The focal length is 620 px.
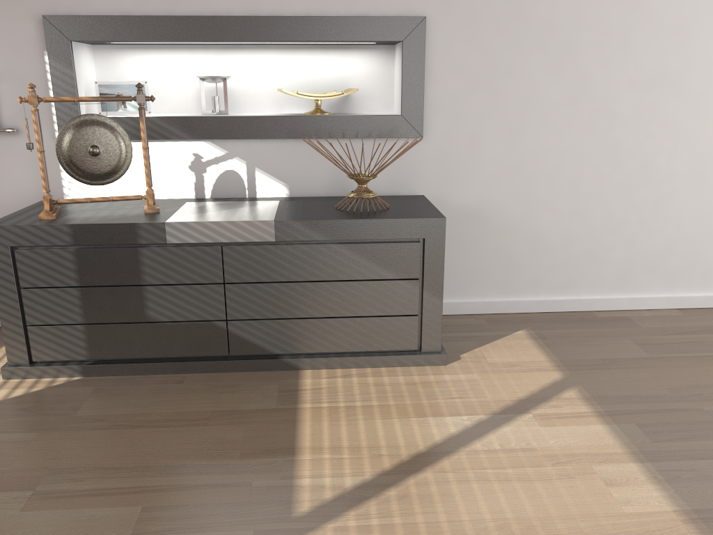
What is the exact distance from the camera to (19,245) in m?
2.27

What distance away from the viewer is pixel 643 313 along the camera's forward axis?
3062 millimetres

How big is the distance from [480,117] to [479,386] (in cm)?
123

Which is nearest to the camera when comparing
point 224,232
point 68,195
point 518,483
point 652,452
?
point 518,483

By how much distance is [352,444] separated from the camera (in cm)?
195

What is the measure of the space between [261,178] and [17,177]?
1074mm

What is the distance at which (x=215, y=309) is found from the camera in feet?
7.84

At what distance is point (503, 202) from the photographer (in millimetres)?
2922

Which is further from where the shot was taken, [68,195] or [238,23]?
[68,195]

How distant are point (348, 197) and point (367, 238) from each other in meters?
0.26

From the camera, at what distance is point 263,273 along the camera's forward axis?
2360mm

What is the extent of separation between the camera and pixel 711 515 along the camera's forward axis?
1.63m

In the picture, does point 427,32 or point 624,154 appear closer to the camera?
point 427,32

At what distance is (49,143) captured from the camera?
2710mm

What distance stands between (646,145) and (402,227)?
137 cm

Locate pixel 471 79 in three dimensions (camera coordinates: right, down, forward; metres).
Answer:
(0.51, -0.84, 2.75)

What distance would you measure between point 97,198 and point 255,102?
35.6 inches

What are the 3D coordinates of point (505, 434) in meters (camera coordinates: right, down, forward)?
(0.49, 0.54, 2.01)

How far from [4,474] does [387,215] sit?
152 centimetres

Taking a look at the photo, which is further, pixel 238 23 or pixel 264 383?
pixel 238 23

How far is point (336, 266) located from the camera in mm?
2372

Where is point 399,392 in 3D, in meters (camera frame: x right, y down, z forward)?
(0.16, 0.46, 2.28)

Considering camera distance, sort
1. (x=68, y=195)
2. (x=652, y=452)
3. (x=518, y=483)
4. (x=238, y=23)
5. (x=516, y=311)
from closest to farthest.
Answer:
(x=518, y=483)
(x=652, y=452)
(x=238, y=23)
(x=68, y=195)
(x=516, y=311)
